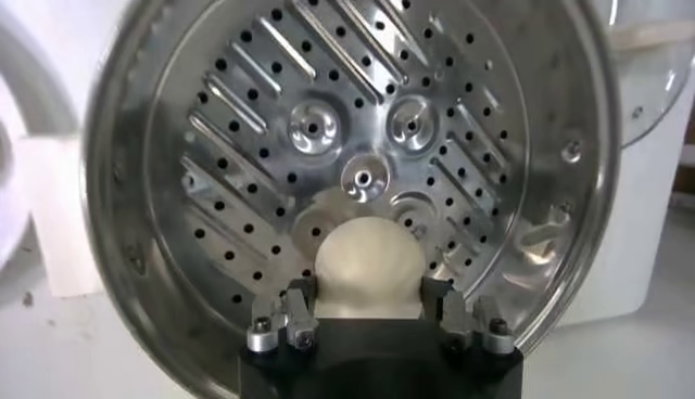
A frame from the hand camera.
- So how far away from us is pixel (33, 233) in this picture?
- 33.4 cm
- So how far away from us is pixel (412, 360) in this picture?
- 13.6 cm
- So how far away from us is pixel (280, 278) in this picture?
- 25.6 cm
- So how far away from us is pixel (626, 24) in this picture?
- 45.5 cm
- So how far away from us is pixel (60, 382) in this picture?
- 37.8 cm
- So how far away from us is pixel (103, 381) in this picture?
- 39.0 cm
